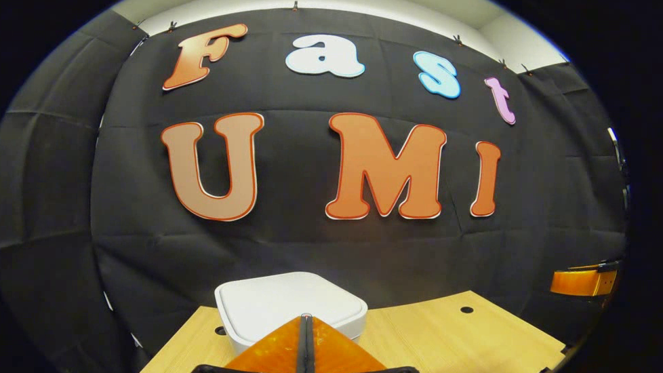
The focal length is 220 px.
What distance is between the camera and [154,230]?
0.554m

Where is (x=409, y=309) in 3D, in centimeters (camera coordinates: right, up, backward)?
(34.8, -56.1, -73.4)

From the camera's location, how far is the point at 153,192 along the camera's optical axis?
0.566 metres

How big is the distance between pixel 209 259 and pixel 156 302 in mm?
376

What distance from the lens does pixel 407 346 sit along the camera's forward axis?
1.579 ft

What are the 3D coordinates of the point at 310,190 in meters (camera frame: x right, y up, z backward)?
(-0.061, -0.012, -0.641)

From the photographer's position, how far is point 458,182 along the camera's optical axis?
28.38 inches

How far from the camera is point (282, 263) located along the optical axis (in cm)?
65.7

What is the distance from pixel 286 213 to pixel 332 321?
0.423m

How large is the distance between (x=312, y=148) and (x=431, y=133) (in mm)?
410

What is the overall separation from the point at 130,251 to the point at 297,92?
34.05 inches

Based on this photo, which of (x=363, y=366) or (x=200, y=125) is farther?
(x=200, y=125)

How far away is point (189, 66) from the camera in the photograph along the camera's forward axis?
0.566 meters

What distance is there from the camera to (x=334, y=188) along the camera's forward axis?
649mm

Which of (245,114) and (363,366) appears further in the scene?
(245,114)

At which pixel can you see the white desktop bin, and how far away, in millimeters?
(271, 299), 332 millimeters

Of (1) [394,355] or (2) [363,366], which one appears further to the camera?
(1) [394,355]

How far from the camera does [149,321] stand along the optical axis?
19.45 inches
